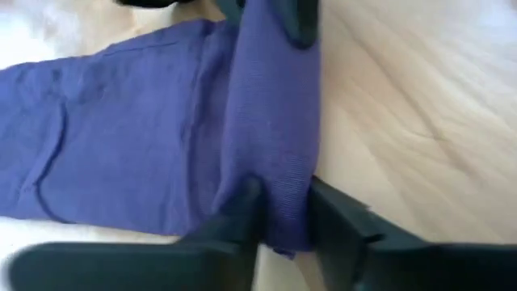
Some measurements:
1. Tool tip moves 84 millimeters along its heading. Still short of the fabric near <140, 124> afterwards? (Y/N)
N.
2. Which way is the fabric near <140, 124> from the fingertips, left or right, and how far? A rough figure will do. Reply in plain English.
Measured left/right from the fingertips, the fabric near <140, 124> sits 3 inches to the left.
